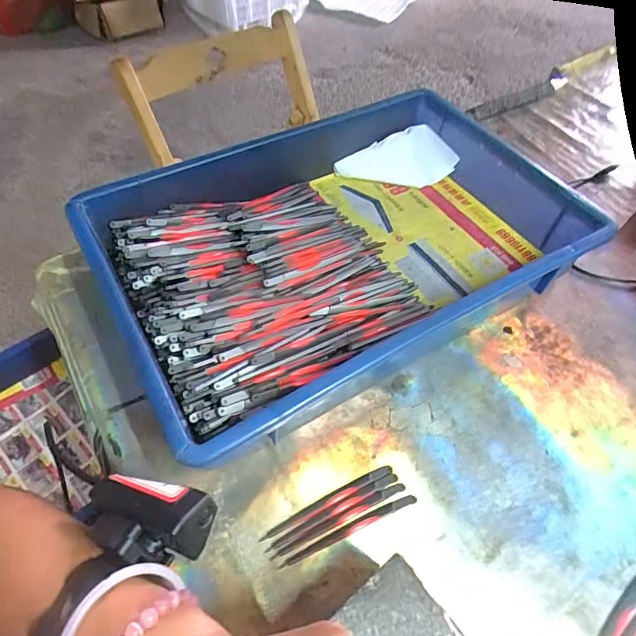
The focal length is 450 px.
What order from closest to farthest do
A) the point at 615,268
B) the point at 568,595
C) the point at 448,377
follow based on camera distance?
the point at 568,595
the point at 448,377
the point at 615,268

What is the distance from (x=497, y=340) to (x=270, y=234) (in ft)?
0.779

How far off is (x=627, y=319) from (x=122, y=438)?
48.2 cm

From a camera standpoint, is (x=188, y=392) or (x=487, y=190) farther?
(x=487, y=190)

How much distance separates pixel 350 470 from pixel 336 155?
359 mm

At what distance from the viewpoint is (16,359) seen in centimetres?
66.9

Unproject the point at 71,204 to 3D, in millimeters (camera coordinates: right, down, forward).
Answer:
(-221, -101, 406)

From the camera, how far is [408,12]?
226.8cm

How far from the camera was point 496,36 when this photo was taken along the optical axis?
2073 millimetres

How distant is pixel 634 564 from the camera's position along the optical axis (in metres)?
0.318

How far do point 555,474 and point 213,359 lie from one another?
0.921 ft

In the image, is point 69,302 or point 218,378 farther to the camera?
point 69,302

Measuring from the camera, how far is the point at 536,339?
0.431 metres

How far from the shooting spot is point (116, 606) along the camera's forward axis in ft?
0.705

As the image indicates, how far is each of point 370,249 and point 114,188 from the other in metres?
0.257

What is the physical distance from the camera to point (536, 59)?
206.9cm

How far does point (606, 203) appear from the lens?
563 mm

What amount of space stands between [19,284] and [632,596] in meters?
1.303

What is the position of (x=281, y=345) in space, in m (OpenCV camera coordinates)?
(-0.029, 0.022, 0.359)

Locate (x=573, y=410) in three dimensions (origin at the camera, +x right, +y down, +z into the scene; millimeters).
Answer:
(218, 79, 387)

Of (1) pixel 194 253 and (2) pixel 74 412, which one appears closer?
(1) pixel 194 253

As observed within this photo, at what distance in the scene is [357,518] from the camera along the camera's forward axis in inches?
13.02

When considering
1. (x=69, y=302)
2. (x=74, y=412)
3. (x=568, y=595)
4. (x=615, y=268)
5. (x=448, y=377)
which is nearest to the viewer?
(x=568, y=595)
